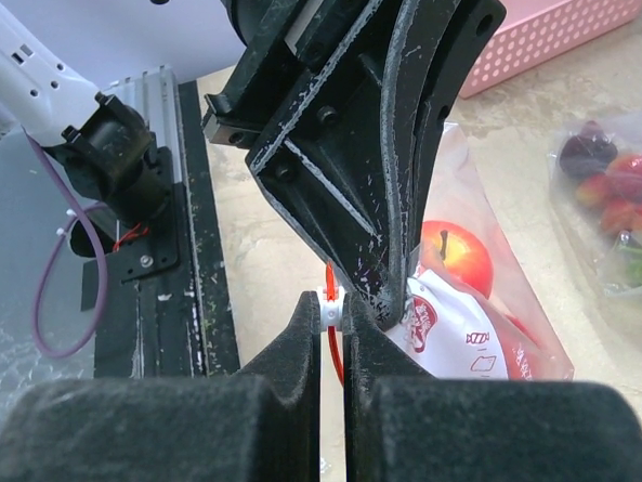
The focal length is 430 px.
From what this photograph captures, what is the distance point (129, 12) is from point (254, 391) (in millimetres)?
736

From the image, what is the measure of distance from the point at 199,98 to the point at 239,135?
543mm

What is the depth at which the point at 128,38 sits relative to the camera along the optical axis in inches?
25.86

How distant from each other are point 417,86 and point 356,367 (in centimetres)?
9.6

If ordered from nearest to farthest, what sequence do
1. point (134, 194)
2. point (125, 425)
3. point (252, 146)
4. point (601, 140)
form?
point (125, 425) < point (252, 146) < point (601, 140) < point (134, 194)

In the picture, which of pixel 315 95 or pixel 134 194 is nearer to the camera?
pixel 315 95

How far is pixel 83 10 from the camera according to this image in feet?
2.008

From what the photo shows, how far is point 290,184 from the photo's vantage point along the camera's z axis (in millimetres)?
171

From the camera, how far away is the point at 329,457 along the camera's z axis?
0.343 ft

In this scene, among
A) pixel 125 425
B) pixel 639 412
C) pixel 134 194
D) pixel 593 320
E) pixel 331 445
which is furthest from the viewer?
pixel 134 194

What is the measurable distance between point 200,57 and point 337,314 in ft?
2.268

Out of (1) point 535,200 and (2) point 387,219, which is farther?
(1) point 535,200

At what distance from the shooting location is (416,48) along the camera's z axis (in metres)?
0.129

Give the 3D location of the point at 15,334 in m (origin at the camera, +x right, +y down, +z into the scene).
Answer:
(-0.336, 0.103, 0.472)

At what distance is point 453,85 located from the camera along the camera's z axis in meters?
0.152

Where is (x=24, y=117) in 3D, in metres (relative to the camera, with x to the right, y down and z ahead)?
(-0.257, -0.107, 0.377)

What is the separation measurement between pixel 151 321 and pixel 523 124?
18.66 inches

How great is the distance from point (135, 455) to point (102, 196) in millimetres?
468

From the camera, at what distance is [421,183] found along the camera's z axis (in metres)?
0.154

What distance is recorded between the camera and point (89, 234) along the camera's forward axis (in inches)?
18.25

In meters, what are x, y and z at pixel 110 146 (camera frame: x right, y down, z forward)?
(-0.202, -0.090, 0.416)

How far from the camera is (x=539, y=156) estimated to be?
463 mm

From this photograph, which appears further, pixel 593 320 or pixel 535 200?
pixel 535 200
